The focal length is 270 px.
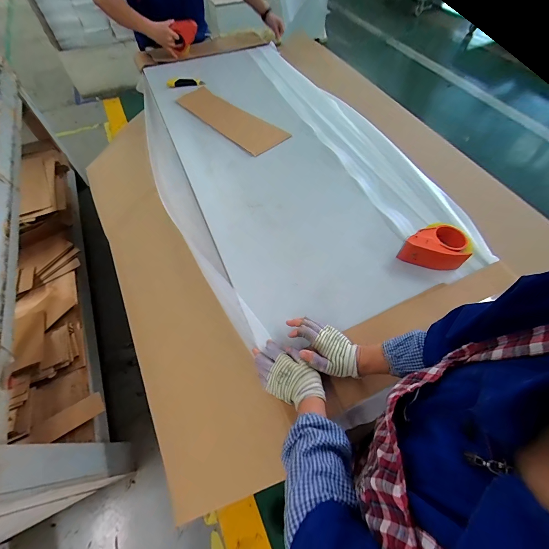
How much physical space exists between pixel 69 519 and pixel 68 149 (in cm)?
243.3

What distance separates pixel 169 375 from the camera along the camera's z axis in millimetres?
763

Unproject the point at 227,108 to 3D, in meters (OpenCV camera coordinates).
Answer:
(-0.177, -0.628, 1.036)

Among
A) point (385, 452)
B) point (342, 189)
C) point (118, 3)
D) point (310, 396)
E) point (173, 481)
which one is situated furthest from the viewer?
point (118, 3)

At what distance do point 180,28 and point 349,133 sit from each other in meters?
0.878

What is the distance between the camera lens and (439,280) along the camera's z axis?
0.697 metres

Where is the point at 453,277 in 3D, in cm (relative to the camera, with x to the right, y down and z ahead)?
(45.3, 0.9, 69.5)

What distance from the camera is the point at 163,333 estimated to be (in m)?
0.848

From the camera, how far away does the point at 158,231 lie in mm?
1011

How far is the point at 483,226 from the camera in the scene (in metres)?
1.083

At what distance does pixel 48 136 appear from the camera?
5.428 ft

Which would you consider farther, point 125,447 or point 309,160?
point 125,447

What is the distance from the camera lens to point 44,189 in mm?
1445

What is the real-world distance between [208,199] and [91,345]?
96.9 cm

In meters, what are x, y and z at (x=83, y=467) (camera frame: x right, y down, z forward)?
(-0.599, 0.606, 0.860)

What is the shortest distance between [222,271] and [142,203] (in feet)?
2.126

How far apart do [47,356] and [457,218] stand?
148.0cm

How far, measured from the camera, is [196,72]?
1.178 m

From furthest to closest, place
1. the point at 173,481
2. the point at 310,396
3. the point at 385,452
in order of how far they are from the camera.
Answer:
the point at 173,481 → the point at 310,396 → the point at 385,452

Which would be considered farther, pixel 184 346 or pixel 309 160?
pixel 309 160

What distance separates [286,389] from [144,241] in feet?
2.669

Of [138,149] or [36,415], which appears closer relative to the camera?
[36,415]

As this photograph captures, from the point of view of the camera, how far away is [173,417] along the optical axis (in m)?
0.730
